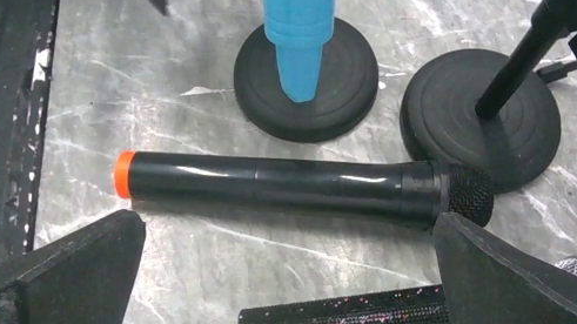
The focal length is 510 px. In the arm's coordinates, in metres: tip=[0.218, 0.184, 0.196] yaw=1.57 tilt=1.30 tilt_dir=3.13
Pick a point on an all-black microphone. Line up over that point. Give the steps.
All-black microphone: at (400, 194)
Where the gripper would land: (294, 309)
Offset right in the picture ≈ 0.065 m
Offset up in the picture ≈ 0.067 m
Picture right, in the arm's axes = (cos(yaw), sin(yaw)) = (cos(1.57), sin(1.57)) = (0.001, 1.000)
Picture up, in the arm's axes = (-sin(yaw), cos(yaw)) = (-1.000, 0.001)
Move = offset right × picture right + offset up × picture up = 0.065 × (0.001, 1.000) + 0.067 × (-1.000, 0.001) = (-0.067, 0.065) m
New position = tip + move = (0.218, 0.184) + (-0.067, 0.065) = (0.151, 0.249) m
Length of the move = √((-0.067)² + 0.065²) = 0.093 m
Lined up before moving (within 0.02 m)? 0.093 ≥ 0.02, so no
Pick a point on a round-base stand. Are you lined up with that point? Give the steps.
Round-base stand: at (508, 143)
Where the gripper would land: (294, 309)
Offset right in the picture ≈ 0.147 m
Offset up in the picture ≈ 0.112 m
Picture right, in the arm's axes = (cos(yaw), sin(yaw)) = (cos(1.57), sin(1.57)) = (0.001, 1.000)
Picture up, in the arm's axes = (-sin(yaw), cos(yaw)) = (-1.000, 0.001)
Move = offset right × picture right + offset up × picture up = 0.147 × (0.001, 1.000) + 0.112 × (-1.000, 0.001) = (-0.112, 0.147) m
New position = tip + move = (0.218, 0.184) + (-0.112, 0.147) = (0.106, 0.331) m
Length of the move = √((-0.112)² + 0.147²) = 0.185 m
Lined up (within 0.02 m)? 0.185 ≥ 0.02, so no
